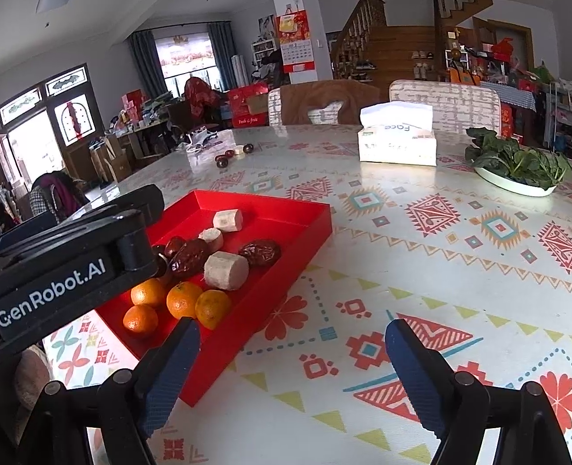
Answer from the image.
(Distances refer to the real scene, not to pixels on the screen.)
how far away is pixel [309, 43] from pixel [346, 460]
~286 cm

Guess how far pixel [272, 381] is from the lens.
~17 cm

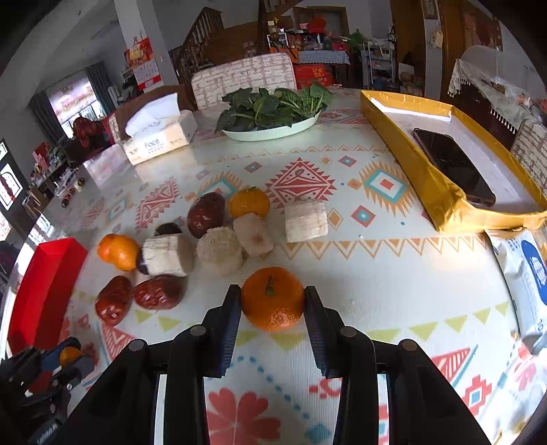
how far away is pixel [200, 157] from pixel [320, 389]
~32 cm

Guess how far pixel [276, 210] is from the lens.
~19 cm

